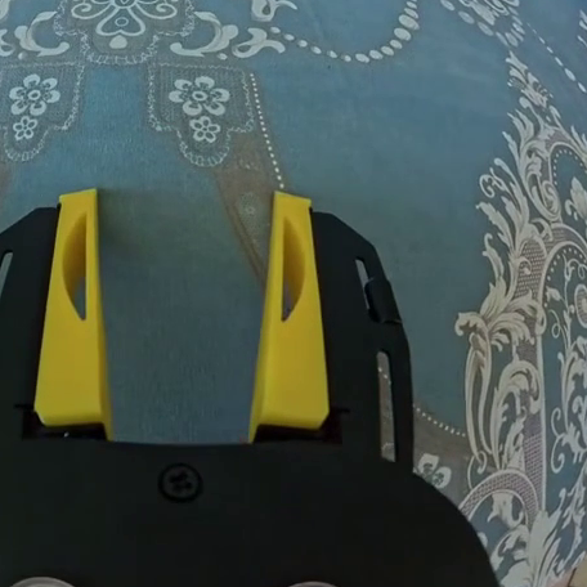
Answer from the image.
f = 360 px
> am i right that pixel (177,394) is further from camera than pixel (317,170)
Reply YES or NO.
NO.
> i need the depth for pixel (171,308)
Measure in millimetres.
219 millimeters.
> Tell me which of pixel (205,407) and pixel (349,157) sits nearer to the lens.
Pixel (205,407).
